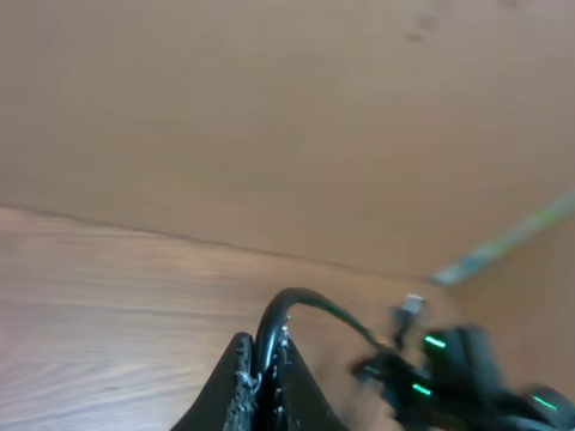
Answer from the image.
Query: Could you check if point 270,213 is closer to the camera than 400 millimetres?
Result: no
Query: which is deeper point 262,122 or point 292,358
Reply in plain English.
Result: point 262,122
Query: Which is at a greater distance from the camera, point 405,107 or point 557,271? Reply in plain English.
Result: Point 557,271 lies farther out.
Query: I'm trying to figure out how much farther back point 379,326 is than point 286,141. Any idea? Reply in plain English.
Result: 297 millimetres more distance.
